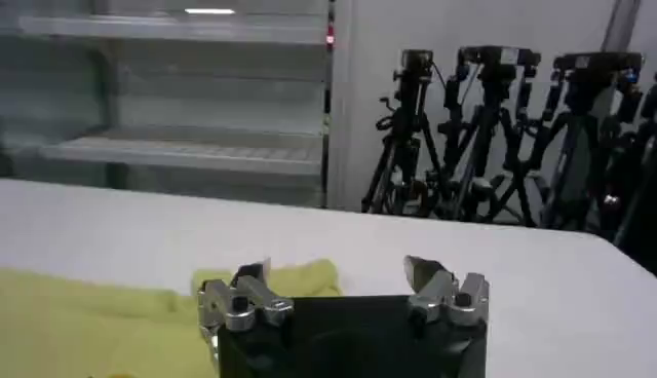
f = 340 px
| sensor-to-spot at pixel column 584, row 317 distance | 1.1 feet |
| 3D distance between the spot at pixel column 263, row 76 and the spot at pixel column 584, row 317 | 4.0 feet |
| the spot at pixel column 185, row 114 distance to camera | 4.5 feet |
